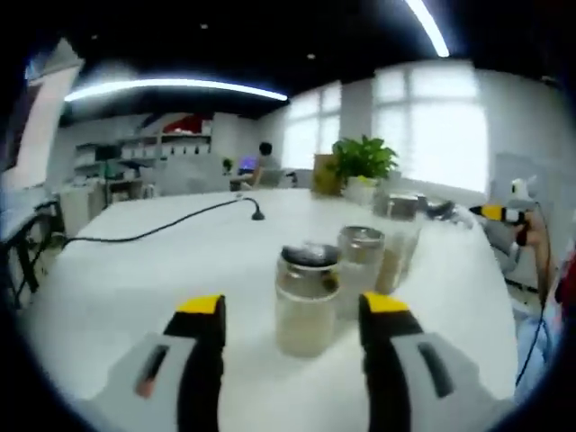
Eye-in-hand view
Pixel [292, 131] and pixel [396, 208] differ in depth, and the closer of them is pixel [396, 208].
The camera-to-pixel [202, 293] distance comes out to 0.19 m.
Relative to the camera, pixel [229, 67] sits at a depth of 2.42 m.
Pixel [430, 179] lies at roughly 1.85 m from the camera.
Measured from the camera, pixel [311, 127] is 3.49 m away.
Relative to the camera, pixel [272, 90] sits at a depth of 3.45 m.
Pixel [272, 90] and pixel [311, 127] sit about 1.27 m from each other.
